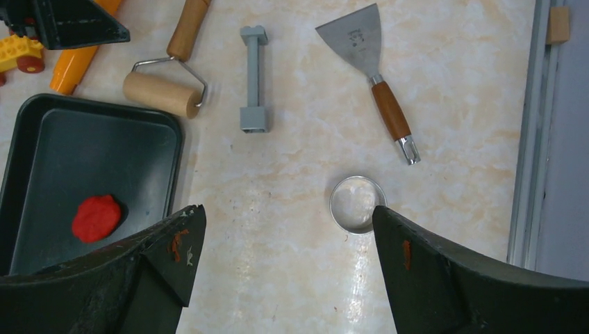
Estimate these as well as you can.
camera frame is x right, y down, z forward. where is the red dough, in cm?
=> -27.1, 6.8, 40.7
Find the displacement vector from the gripper fingertips to the wooden rolling pin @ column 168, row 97, in cm, with components along the camera axes, x right, y down, z forward.
=> -15.9, -11.3, 23.6
